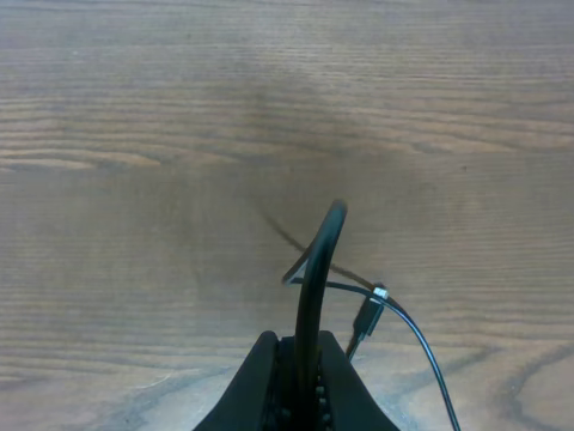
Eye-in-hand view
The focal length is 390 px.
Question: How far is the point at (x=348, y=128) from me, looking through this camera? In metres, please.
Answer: 0.380 m

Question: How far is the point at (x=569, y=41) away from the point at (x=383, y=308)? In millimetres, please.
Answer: 371 mm

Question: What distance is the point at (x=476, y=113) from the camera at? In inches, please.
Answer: 15.3 in

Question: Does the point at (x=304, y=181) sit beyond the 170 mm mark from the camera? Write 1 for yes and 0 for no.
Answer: 1

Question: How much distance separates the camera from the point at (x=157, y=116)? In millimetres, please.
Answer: 382 mm

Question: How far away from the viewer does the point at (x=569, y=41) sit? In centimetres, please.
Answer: 42.0 cm

